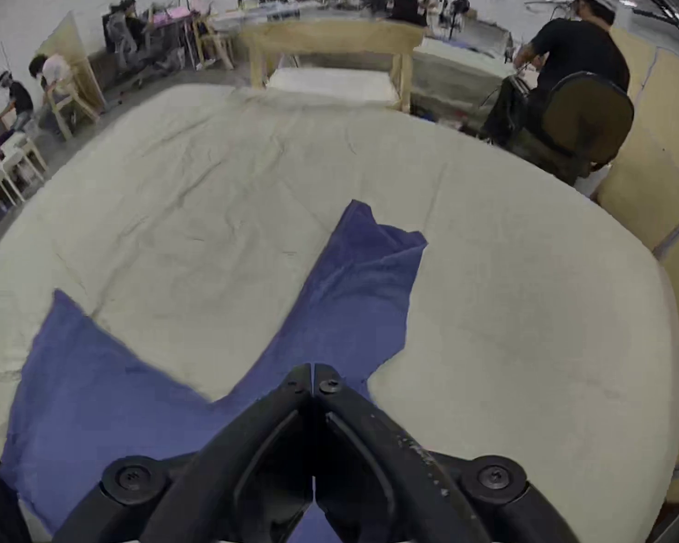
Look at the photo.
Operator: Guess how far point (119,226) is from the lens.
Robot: ~35.4 centimeters
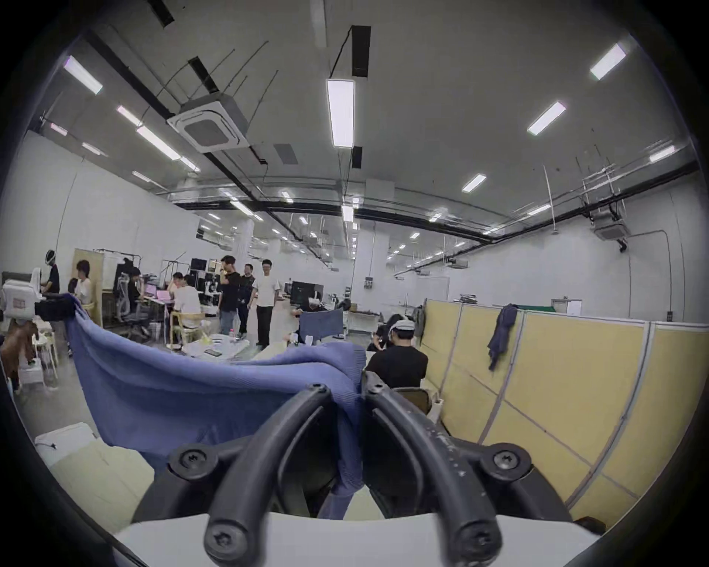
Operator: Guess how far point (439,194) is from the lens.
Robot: ~690.3 centimeters
